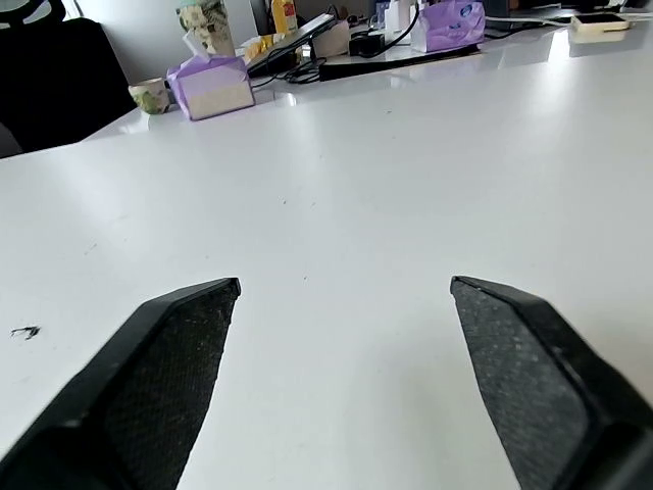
> what is distance of the surface at column 364, row 235 to the camera
(Unit: millimetres)
Estimated at 193 millimetres.
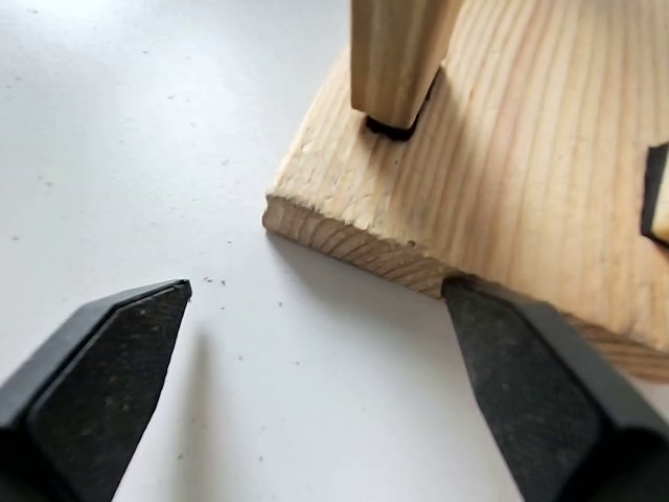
> what is distance of the surface at column 119, row 185 to the camera
(Unit: millimetres)
Estimated at 120 millimetres.
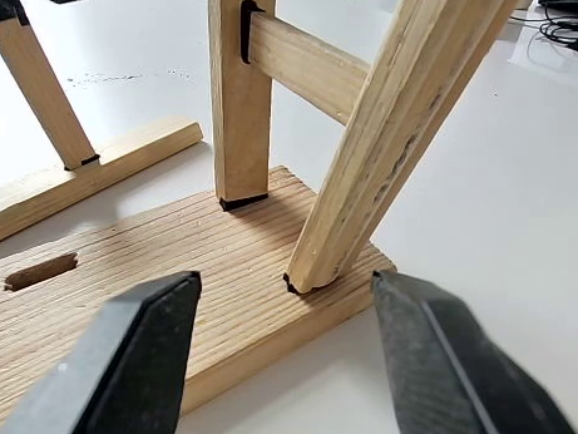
> what is distance of the surface at column 63, row 376 to the camera
(Unit: millimetres)
Estimated at 59 millimetres.
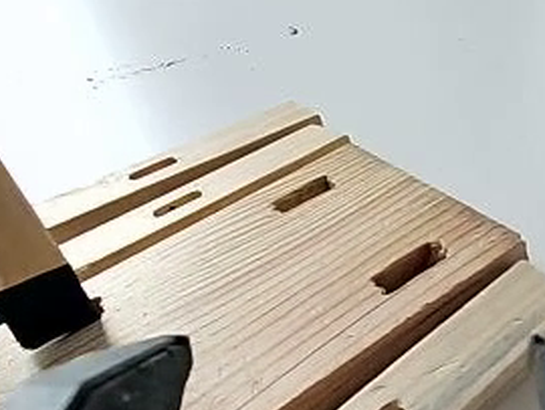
> what is distance of the surface at column 507, row 408 to the camera
(Unit: millimetres)
Estimated at 211 millimetres.
